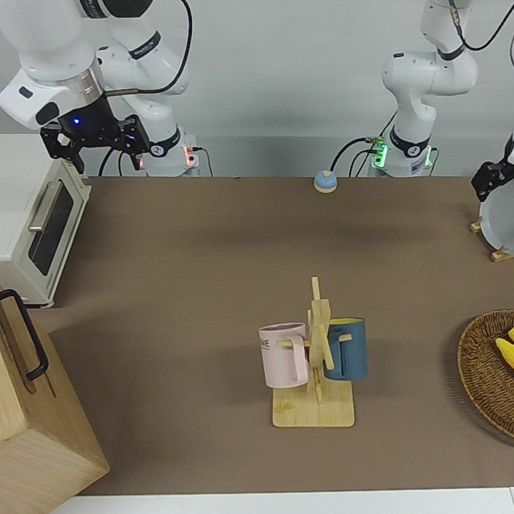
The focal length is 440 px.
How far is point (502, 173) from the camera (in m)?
0.766
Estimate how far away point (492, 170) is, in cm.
75.6
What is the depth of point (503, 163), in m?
0.760
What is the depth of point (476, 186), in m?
0.803
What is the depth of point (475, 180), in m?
0.801
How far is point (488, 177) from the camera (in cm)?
76.1
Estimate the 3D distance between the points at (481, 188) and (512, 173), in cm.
5.6
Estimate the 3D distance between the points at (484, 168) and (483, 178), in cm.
1.9
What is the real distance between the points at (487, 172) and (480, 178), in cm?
2.4
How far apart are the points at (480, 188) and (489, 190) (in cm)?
2.8
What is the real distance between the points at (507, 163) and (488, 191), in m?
0.070
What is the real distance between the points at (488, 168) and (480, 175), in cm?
2.4
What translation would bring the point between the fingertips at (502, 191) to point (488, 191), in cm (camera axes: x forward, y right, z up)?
-4.8, -4.8, -0.7
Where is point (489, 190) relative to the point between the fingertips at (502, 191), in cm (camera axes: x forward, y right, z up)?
-5.1, -4.8, -0.5
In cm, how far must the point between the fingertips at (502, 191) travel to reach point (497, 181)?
7.8
